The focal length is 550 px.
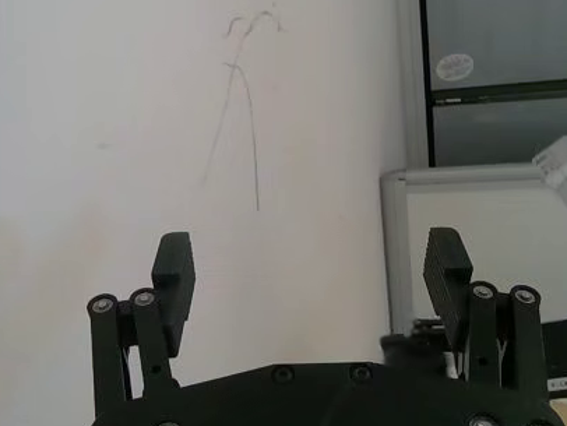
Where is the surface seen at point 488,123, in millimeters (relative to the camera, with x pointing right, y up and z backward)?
(485, 212, -1284)

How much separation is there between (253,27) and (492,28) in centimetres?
98.5

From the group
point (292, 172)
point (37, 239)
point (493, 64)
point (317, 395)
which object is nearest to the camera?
point (317, 395)

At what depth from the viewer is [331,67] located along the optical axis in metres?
0.639

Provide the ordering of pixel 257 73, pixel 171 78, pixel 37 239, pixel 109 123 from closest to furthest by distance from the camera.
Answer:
pixel 37 239 → pixel 109 123 → pixel 171 78 → pixel 257 73

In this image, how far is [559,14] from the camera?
1168 mm

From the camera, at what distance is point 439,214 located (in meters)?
0.865

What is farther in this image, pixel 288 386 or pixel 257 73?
pixel 257 73

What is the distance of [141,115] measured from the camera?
28.0cm

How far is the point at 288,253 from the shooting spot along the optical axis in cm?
48.9

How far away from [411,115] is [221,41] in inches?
38.84

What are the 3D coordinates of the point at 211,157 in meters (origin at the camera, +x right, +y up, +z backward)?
(-0.046, 0.036, -0.353)

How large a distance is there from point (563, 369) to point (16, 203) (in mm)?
308

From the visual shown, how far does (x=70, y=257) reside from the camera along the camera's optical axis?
233 mm

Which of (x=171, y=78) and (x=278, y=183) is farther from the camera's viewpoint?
(x=278, y=183)

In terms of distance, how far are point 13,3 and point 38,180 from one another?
67 millimetres

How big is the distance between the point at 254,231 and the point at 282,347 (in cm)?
11.3

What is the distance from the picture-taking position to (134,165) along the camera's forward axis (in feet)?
0.899

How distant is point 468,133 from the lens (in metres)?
1.304

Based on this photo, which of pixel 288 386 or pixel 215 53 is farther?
pixel 215 53

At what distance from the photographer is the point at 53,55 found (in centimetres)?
22.0

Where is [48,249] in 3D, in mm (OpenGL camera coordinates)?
(-94, -14, -221)

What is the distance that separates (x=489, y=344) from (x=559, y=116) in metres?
1.255
